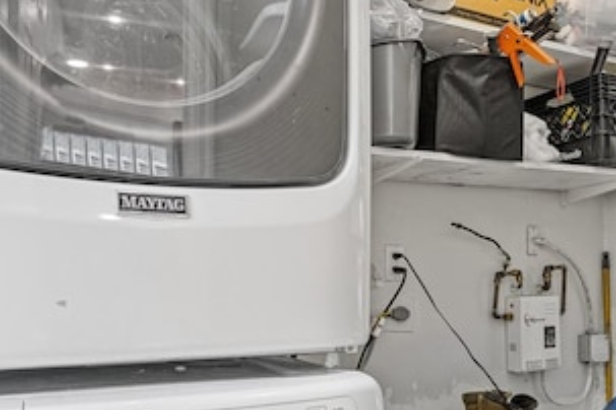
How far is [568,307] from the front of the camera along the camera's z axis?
2.27 metres

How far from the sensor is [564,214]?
7.59 ft

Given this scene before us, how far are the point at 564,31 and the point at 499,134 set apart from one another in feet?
1.51

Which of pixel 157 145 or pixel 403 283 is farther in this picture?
pixel 403 283

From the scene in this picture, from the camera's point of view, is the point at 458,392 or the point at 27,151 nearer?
the point at 27,151

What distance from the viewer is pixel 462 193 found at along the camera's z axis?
2.14 metres

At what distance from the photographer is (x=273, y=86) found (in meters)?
0.96

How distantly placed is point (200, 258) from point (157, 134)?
0.59 feet

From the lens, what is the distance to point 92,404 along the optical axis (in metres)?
0.71

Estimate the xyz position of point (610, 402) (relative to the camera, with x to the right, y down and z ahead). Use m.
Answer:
(1.04, 0.68, 2.06)

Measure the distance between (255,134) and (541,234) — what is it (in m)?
1.62

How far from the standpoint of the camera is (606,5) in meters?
1.96

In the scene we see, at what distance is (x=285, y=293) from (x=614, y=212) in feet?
6.19

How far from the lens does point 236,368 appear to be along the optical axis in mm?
978

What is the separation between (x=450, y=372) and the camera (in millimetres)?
2023

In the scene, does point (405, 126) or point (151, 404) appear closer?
point (151, 404)

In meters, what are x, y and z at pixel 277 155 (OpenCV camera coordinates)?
(-0.04, -0.07, 0.93)

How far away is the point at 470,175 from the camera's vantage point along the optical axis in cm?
197

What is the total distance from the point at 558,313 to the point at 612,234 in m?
0.43

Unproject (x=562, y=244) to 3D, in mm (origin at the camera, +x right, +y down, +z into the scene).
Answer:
(935, 150, 2292)

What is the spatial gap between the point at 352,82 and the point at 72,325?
56 centimetres

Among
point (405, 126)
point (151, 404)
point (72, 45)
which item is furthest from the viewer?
point (405, 126)

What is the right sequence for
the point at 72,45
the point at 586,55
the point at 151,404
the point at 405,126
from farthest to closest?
the point at 586,55, the point at 405,126, the point at 72,45, the point at 151,404
